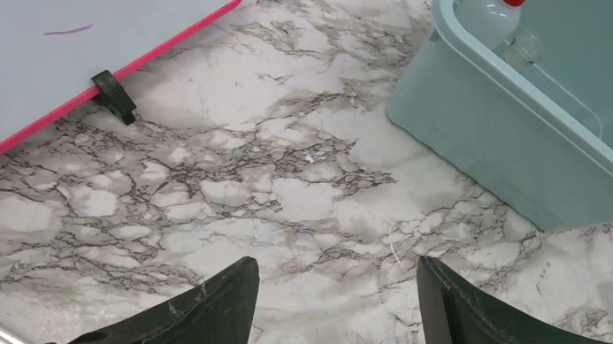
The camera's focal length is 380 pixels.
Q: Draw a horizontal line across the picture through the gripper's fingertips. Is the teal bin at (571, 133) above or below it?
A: above
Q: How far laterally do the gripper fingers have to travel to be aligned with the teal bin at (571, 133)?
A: 17.2 centimeters right
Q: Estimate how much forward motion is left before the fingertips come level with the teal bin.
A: roughly 15.3 centimeters
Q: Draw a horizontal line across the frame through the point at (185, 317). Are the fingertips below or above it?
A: above
